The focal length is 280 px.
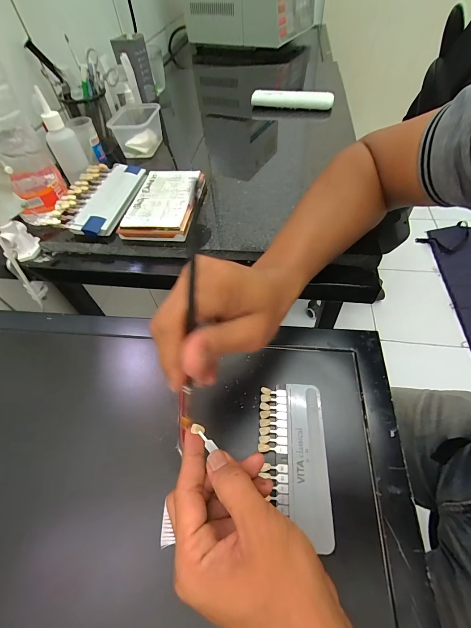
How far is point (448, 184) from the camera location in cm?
25.9

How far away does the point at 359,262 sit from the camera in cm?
35.7

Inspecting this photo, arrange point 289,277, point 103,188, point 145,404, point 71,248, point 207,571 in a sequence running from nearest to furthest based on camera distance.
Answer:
1. point 207,571
2. point 289,277
3. point 71,248
4. point 103,188
5. point 145,404

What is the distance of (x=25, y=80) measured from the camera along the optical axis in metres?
0.560

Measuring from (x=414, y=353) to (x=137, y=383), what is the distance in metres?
1.093

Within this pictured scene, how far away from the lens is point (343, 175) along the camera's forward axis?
32.0 cm

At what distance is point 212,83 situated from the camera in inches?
45.21

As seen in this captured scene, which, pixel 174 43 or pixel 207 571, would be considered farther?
pixel 174 43

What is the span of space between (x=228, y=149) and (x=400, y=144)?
117.2 centimetres

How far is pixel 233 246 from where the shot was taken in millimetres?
372

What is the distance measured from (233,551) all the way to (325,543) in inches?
4.39

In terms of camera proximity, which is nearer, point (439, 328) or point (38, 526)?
point (38, 526)

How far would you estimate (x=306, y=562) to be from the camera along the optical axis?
168mm

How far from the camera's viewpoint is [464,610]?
1.033ft

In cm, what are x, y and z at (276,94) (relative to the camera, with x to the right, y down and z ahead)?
(9.5, -50.3, 64.4)

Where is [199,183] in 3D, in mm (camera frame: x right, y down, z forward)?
(-56, -204, 438)

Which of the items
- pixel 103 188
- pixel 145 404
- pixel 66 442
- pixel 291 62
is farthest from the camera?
pixel 291 62

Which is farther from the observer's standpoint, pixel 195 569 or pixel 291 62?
pixel 291 62

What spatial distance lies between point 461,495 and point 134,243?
55.7 centimetres

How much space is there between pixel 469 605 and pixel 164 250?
553mm

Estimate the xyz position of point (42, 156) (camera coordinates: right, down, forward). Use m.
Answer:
(-0.304, -0.249, 0.442)

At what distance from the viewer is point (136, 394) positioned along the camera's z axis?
0.576 meters

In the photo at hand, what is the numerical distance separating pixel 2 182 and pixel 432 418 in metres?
0.713
